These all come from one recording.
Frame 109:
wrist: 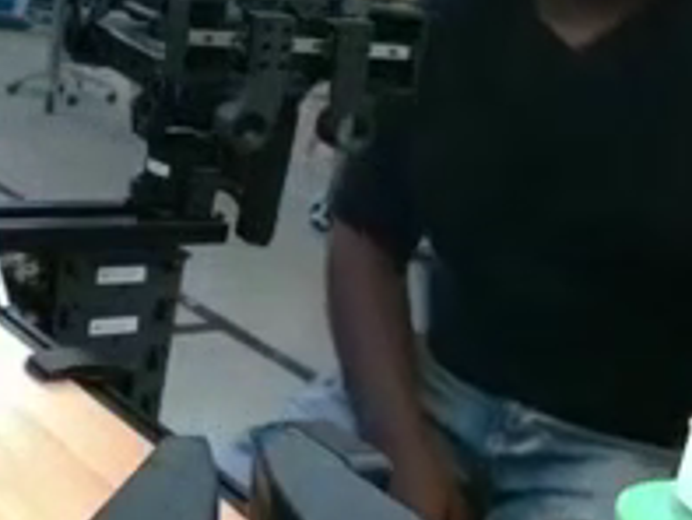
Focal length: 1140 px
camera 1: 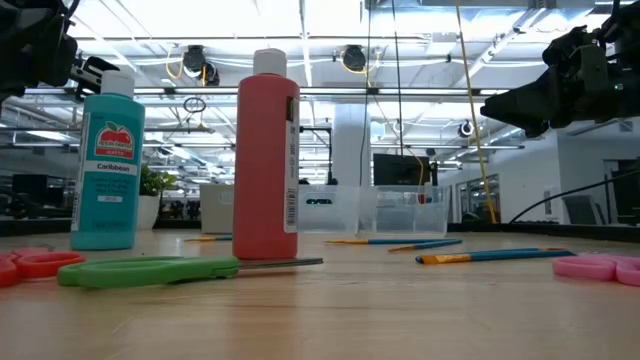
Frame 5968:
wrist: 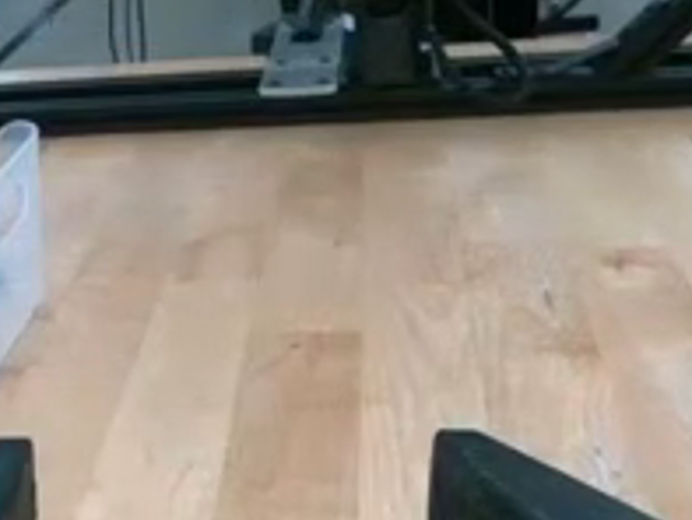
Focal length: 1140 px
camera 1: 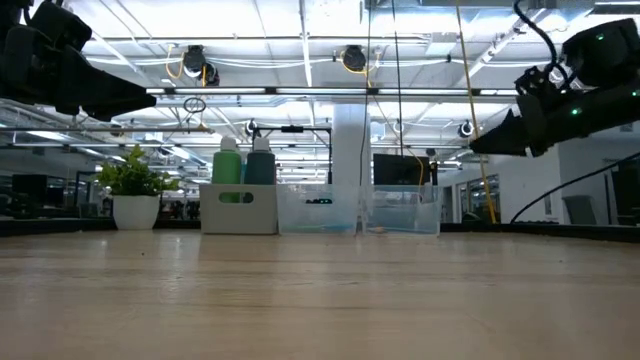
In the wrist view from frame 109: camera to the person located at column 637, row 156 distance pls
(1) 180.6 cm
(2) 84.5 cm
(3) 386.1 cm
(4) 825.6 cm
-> 2
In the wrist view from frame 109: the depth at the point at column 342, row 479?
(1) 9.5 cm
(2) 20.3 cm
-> 1
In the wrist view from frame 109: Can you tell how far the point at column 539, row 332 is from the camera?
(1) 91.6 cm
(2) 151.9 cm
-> 1
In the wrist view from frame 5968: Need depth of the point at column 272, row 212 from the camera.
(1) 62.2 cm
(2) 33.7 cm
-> 1
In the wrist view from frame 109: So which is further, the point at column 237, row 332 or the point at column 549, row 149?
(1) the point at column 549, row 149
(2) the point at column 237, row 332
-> 2
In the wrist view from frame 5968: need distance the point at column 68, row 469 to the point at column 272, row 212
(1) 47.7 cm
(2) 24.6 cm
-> 2
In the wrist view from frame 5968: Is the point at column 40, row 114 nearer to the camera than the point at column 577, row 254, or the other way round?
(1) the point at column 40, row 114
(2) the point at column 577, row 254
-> 2
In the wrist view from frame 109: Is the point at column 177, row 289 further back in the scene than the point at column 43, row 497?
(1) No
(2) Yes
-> 2
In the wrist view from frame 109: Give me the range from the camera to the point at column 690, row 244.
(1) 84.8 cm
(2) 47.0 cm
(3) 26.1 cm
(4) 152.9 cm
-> 1
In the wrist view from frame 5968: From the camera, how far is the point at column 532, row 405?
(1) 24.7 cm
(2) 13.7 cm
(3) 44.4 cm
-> 3
